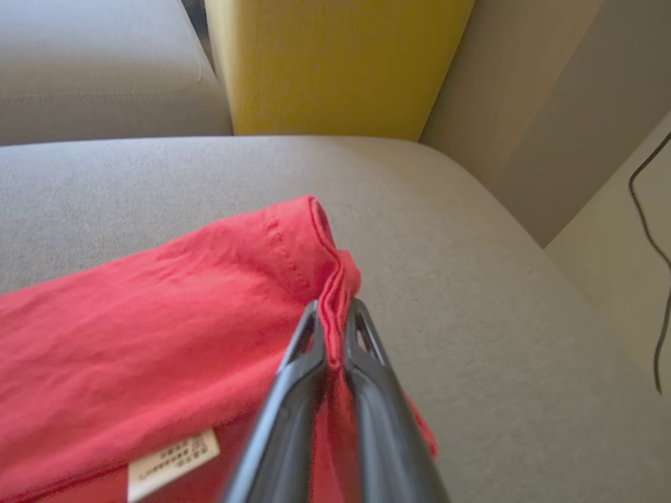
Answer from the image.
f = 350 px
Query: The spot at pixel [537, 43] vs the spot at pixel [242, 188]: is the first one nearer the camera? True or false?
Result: False
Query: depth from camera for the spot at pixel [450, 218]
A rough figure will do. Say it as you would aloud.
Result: Thirty-four centimetres
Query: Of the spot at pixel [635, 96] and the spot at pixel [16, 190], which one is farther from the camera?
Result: The spot at pixel [635, 96]
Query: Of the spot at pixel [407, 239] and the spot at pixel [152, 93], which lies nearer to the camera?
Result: The spot at pixel [407, 239]
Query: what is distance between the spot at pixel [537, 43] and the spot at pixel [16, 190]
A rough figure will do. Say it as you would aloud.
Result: Fifty-three centimetres
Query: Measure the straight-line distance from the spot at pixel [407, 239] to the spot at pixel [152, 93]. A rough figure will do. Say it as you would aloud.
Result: Forty-six centimetres
